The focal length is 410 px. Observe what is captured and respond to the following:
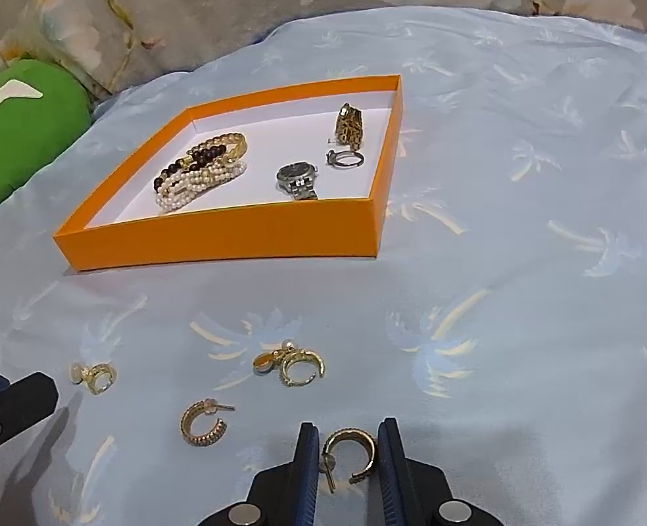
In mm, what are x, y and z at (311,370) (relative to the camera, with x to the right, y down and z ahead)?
(-4, 40, 148)

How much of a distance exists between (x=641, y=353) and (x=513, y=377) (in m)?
0.06

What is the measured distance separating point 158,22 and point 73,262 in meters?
0.47

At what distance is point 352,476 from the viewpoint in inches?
4.41

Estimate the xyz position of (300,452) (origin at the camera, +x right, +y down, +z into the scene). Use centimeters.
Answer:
(-0.7, 5.0, 9.9)

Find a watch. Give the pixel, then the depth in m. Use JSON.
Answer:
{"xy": [298, 180], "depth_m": 0.249}

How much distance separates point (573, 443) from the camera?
0.10 meters

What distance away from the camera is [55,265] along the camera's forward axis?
0.874 feet

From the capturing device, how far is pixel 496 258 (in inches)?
6.86

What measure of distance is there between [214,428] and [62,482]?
3.11 inches

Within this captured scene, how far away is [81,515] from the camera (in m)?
0.12

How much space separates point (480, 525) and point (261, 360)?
0.351ft

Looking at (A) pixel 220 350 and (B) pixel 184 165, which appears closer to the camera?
(A) pixel 220 350

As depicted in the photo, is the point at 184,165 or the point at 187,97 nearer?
the point at 184,165

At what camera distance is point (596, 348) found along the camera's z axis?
127mm

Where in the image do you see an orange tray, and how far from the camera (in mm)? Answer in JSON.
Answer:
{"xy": [215, 240], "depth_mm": 203}

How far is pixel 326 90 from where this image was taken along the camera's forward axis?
0.34m

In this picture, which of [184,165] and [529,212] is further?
[184,165]

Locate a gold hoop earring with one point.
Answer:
[350, 450]

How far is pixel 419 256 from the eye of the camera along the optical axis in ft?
0.61

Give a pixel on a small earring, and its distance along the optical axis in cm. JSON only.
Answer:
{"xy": [93, 377], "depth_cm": 16.8}
